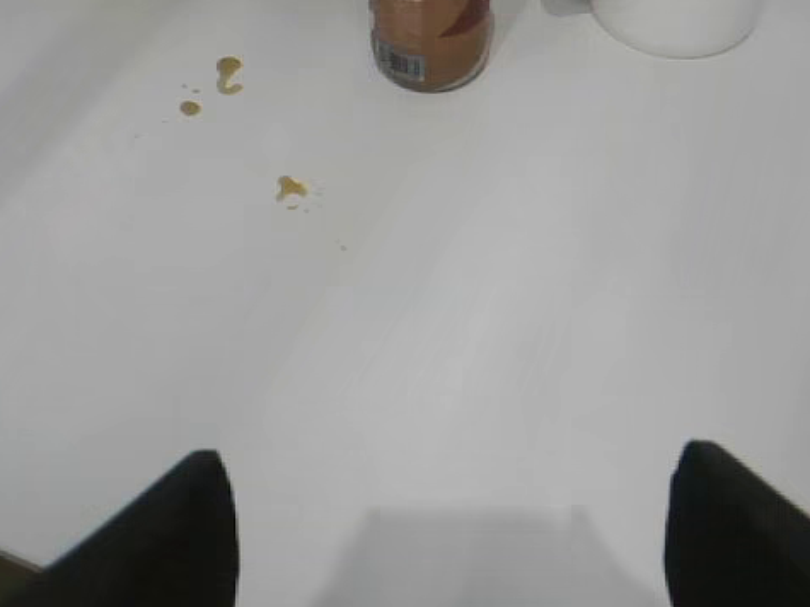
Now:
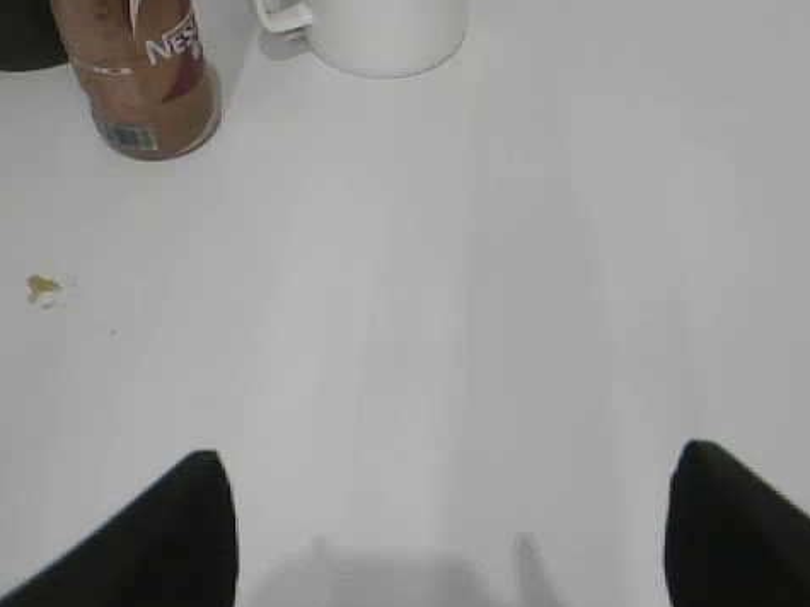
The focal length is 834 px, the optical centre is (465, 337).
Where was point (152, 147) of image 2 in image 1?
[419, 78]
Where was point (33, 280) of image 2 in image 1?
[283, 180]
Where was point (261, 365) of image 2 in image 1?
[467, 316]
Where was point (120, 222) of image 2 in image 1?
[371, 143]
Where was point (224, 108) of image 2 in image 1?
[493, 52]
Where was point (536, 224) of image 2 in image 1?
[782, 245]
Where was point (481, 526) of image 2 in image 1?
[645, 540]
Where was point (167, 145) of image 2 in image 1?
[433, 79]
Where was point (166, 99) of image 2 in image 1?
[445, 34]
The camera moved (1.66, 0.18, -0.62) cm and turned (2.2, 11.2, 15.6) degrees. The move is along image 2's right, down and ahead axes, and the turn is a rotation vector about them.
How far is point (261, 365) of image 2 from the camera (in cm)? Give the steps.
In image 1: (467, 316)
Lens distortion: small
Corrected for the turn = (467, 316) rotated by (-2.2, -11.2, -15.6) degrees = (302, 370)
Shift in x = 302 - 261 = 41 px
Pixels from centre = 302 - 465 = -163 px
Depth = (focal length × move right - pixels from centre × move ahead) / shift = (834 × 1.66 - (-163) × (-0.62)) / 41 = (1384.44 - 101.06) / 41 = 1283.38 / 41 = 31.3 cm
